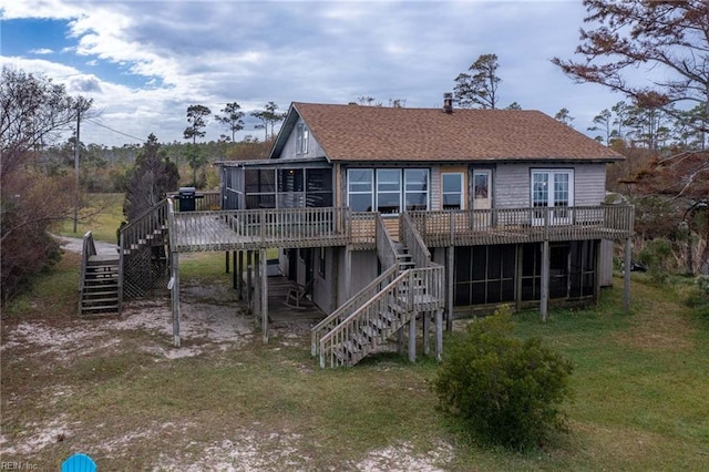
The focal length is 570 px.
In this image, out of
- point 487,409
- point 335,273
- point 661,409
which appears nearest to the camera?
point 487,409

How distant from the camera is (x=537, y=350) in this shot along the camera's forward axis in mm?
9117

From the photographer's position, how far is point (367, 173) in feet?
56.8

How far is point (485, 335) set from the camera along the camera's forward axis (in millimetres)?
9398

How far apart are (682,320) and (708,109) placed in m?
7.42

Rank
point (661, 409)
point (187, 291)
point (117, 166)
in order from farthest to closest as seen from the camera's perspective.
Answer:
point (117, 166) → point (187, 291) → point (661, 409)

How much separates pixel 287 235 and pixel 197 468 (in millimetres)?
8008

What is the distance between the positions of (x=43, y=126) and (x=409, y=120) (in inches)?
492

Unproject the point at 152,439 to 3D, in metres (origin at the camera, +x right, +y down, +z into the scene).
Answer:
(-3.19, 3.21, 8.94)

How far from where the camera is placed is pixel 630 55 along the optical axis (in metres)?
20.2

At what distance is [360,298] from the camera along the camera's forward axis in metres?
13.8

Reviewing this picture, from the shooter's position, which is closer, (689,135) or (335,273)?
(335,273)

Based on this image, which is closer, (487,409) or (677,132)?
(487,409)

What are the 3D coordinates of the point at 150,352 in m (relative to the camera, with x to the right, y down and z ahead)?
(-4.94, 2.82, 13.67)

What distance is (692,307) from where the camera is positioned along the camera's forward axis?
64.3 feet

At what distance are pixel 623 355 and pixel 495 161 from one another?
695cm

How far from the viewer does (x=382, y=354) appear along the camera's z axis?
46.3 feet

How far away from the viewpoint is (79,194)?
36.4 metres

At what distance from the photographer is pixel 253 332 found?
1591 centimetres

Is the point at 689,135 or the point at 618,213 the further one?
the point at 689,135

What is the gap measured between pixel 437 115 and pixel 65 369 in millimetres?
15130

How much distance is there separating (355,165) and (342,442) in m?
9.66

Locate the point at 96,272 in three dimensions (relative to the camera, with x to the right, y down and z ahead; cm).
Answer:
(-866, 121, 1903)
